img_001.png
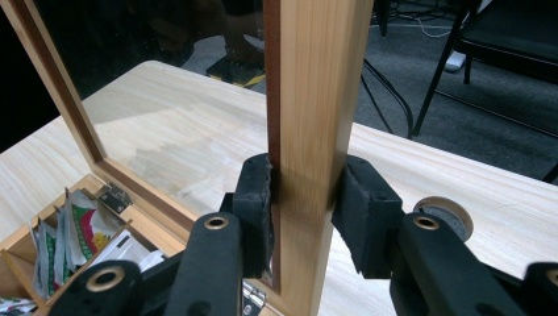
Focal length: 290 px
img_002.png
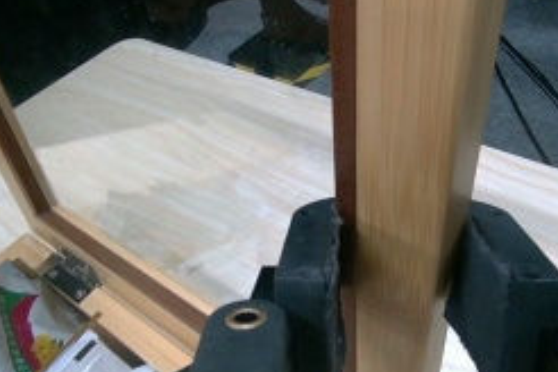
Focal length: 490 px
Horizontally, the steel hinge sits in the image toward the left.
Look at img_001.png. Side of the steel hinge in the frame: left.
